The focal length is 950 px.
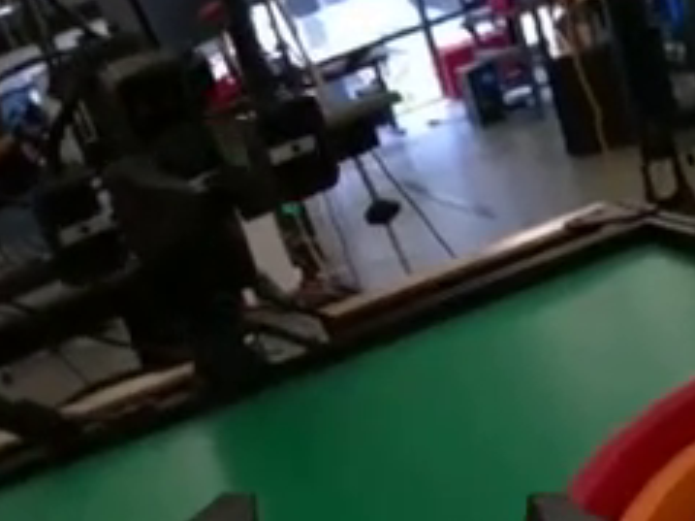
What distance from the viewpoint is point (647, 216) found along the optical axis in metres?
0.808

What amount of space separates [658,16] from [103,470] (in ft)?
11.790

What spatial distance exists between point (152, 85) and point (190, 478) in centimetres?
24.8

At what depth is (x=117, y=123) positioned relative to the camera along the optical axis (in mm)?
594

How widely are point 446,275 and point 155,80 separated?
1.064 feet

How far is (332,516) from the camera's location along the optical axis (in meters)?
0.483

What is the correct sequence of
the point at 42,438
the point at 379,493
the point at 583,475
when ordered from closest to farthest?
the point at 583,475 < the point at 379,493 < the point at 42,438

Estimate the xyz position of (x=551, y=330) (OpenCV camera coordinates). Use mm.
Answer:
(140, 49, 662)

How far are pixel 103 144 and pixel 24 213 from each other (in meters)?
0.080

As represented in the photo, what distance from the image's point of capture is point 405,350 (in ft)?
2.338

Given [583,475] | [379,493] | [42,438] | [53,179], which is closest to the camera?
[583,475]

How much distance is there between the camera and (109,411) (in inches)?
29.56

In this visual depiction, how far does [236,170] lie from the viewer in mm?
596

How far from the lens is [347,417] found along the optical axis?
2.018 feet

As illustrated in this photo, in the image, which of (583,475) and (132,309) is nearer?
(583,475)

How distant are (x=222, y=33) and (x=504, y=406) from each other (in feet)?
2.547

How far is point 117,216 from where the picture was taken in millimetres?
572

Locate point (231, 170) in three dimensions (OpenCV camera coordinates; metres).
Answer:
(-0.073, -0.055, 0.595)

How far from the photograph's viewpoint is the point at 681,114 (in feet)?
12.237

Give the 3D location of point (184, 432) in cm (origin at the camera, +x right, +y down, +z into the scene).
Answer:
(-11.9, 12.5, 67.5)

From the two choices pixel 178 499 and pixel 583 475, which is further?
pixel 178 499

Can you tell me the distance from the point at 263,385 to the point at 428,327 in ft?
0.454
